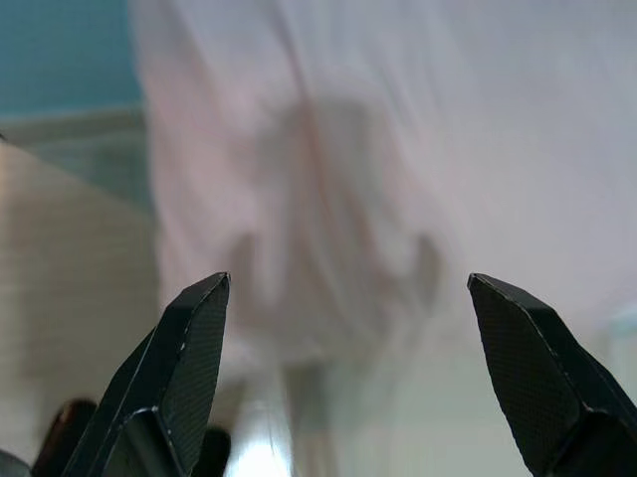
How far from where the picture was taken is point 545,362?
0.077 meters

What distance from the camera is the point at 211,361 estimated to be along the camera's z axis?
9.1cm

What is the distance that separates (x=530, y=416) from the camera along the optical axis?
8.1 cm

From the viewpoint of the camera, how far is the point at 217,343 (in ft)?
0.321

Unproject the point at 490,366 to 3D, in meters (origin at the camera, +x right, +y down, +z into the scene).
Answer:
(0.043, 0.033, 0.100)

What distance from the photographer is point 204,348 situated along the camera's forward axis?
0.284 feet

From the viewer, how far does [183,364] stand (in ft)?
0.247

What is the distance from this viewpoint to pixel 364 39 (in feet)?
0.598

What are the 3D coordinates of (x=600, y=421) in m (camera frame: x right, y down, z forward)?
(0.046, 0.030, 0.065)

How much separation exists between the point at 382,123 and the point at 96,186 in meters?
0.867

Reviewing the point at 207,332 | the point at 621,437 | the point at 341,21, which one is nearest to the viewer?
the point at 621,437

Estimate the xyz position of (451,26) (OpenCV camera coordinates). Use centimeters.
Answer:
(5.9, -9.4, 18.1)

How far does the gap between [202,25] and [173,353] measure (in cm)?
17.9

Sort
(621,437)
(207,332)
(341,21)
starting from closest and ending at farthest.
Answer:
(621,437), (207,332), (341,21)

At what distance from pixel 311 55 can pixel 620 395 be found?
0.558ft

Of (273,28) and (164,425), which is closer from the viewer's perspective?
(164,425)

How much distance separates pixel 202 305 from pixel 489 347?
7.1 centimetres

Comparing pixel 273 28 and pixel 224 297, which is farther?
pixel 273 28

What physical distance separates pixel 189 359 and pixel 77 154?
0.977 meters

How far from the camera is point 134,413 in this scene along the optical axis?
0.064 metres

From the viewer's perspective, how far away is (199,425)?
0.082 meters

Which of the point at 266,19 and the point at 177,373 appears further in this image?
the point at 266,19

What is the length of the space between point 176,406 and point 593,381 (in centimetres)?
7.3
